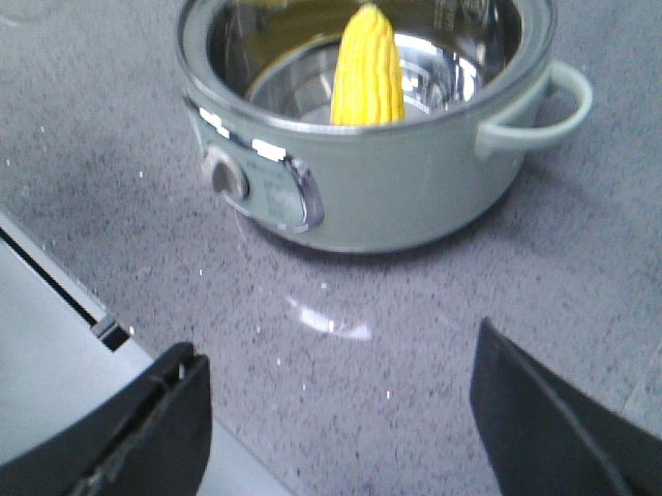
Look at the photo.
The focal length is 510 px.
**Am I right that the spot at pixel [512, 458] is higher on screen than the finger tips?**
no

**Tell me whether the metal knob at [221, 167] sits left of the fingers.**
yes

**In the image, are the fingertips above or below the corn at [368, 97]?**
below

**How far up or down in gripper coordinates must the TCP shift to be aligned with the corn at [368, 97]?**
up: 1.5 in

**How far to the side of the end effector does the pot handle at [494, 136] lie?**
right: 3.3 in

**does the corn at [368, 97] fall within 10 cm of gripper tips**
no

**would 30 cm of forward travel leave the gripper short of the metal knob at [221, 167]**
no

